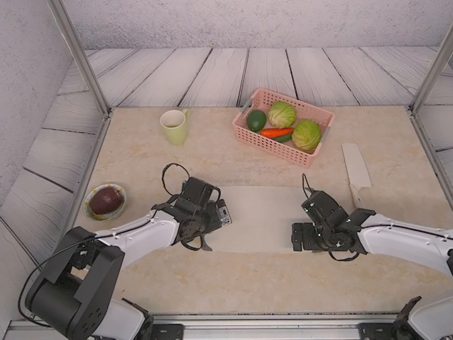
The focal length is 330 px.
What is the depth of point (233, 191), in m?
1.008
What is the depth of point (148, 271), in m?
0.853
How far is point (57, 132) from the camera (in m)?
0.966
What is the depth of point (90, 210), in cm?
91.9
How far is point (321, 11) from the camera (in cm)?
98.5
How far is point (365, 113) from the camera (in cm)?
122.5
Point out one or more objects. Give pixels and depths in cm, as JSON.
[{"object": "pink plastic basket", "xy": [260, 99], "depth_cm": 121.6}, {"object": "dark red onion", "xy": [95, 201], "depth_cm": 91.8}, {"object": "dark green avocado", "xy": [256, 121], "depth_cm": 114.9}, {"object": "orange carrot", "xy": [269, 133], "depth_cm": 111.6}]
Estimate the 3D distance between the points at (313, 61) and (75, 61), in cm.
78.5
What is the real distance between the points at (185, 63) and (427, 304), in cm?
92.2
